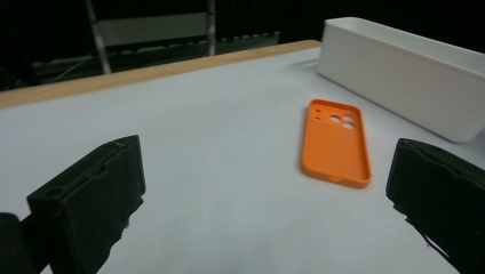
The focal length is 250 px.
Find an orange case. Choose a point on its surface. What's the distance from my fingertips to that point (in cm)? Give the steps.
Where the fingertips would meet: pixel (263, 153), depth: about 11.4 cm
Orange case: pixel (335, 155), depth: about 29.7 cm
Forward = object depth - fingertip depth = 29.7 - 11.4 = 18.3 cm
Right of the fingertips: about 10.2 cm
Down from the fingertips: about 1.5 cm
Distance = sqrt(forward^2 + right^2 + down^2) = sqrt(18.3^2 + 10.2^2 + 1.5^2) = 21.0 cm
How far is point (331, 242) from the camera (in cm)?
21.0
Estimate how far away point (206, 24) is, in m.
1.819
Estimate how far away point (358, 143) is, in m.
0.320
